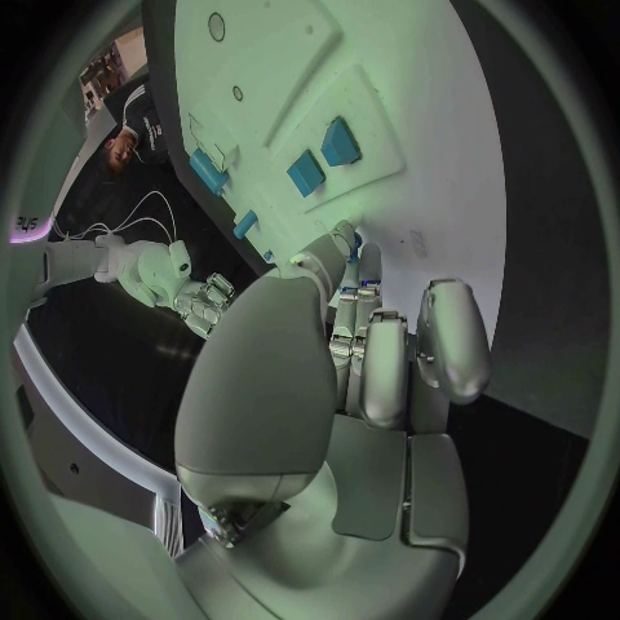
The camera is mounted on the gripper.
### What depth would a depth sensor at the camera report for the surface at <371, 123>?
8 cm

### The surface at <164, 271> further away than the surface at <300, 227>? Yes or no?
Yes

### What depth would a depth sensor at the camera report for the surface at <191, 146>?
22 cm

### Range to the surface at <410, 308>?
18 cm

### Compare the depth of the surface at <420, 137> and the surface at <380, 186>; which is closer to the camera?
The surface at <420, 137>

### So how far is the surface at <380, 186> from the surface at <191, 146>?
33 cm

